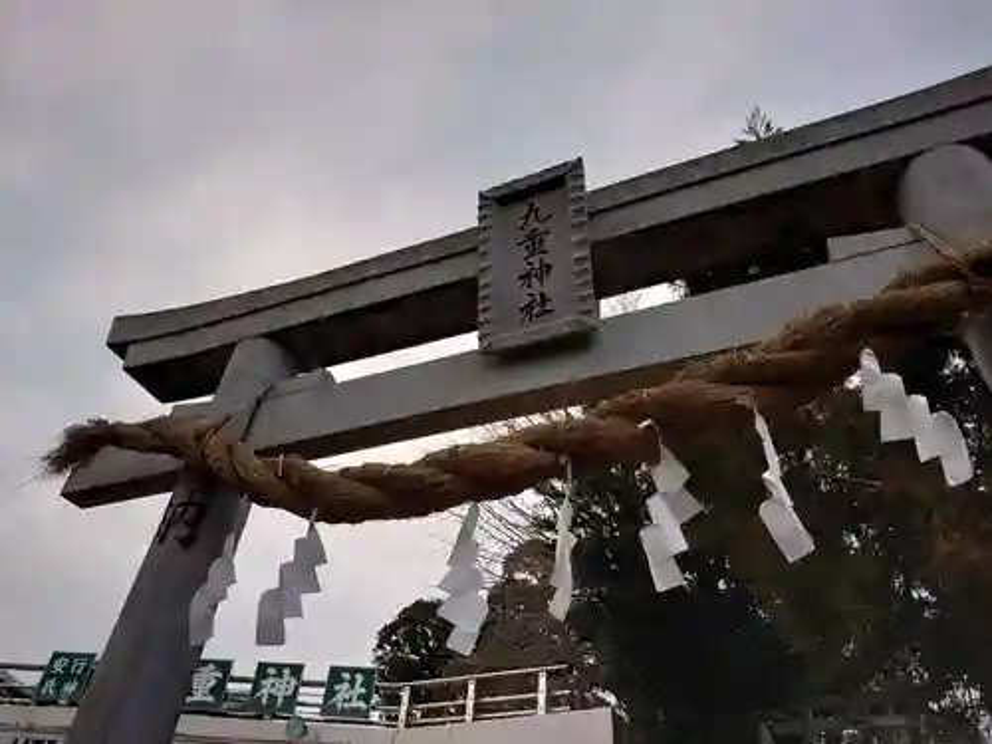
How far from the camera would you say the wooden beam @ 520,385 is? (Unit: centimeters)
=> ~431.7 cm
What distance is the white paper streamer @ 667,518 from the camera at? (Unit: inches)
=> ~136.2 in
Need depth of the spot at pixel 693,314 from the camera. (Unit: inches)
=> ~165.3 in
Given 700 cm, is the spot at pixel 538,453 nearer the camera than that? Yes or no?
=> yes
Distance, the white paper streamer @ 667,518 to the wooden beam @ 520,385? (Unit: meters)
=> ~0.990 m
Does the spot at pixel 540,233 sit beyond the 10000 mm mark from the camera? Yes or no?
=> no
